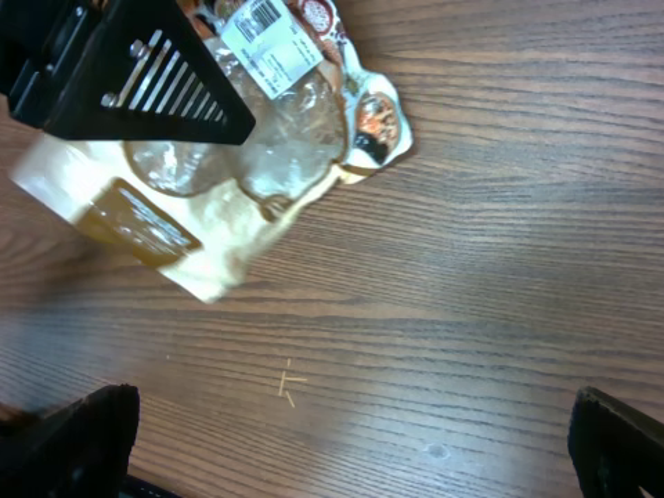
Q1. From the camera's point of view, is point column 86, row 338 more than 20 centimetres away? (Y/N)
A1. Y

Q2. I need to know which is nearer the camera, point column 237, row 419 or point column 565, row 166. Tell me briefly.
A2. point column 565, row 166

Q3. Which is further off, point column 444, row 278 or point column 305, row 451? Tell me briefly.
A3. point column 305, row 451

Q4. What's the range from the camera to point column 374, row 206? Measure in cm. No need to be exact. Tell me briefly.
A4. Estimated at 30 centimetres.

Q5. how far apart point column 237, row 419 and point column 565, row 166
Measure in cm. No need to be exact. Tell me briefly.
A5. Straight line: 30 centimetres.

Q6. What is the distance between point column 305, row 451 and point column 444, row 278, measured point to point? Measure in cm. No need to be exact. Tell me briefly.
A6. Best guess: 17 centimetres.

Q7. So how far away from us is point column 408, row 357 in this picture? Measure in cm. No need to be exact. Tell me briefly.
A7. I'd estimate 30 centimetres.

